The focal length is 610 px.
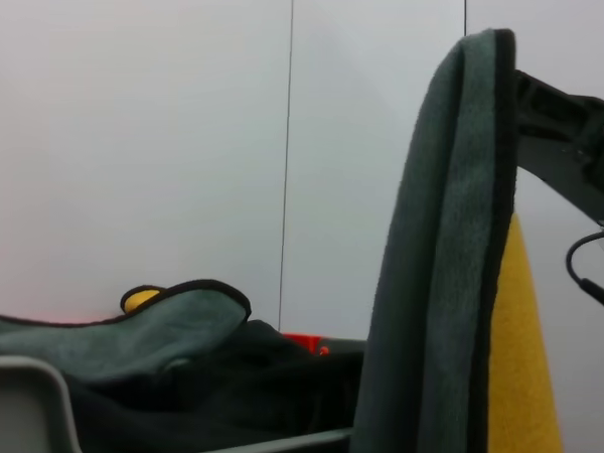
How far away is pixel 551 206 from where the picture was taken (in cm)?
82.5

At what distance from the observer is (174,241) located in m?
0.519

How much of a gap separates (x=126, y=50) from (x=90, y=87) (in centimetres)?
4.8

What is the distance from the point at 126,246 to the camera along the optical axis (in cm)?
49.1

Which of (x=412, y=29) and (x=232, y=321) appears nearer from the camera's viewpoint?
(x=232, y=321)

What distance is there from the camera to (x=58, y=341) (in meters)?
0.411

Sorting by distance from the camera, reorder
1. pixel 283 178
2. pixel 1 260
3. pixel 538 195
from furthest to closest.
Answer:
pixel 538 195, pixel 283 178, pixel 1 260

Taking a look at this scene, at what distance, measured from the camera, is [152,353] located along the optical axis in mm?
399

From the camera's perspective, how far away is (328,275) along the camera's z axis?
637 mm

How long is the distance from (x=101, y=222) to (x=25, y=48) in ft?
0.459

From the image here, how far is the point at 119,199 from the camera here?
49.2cm

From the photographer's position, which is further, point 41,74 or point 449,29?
point 449,29

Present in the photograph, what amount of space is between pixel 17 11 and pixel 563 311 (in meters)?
0.698

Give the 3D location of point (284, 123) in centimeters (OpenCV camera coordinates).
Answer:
(-1.8, -10.3, 61.4)

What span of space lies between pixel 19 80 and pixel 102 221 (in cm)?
11.9

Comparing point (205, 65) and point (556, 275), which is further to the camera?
point (556, 275)

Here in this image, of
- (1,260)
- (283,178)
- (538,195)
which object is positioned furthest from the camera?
(538,195)

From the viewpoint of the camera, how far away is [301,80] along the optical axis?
637 mm

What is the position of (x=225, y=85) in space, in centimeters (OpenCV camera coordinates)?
(-7.1, -13.2, 57.3)

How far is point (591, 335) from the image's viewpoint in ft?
2.543

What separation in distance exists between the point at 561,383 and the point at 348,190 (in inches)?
15.19

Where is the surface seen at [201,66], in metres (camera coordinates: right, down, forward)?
(-0.091, -0.145, 0.558)

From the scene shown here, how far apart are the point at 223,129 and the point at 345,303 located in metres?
0.226
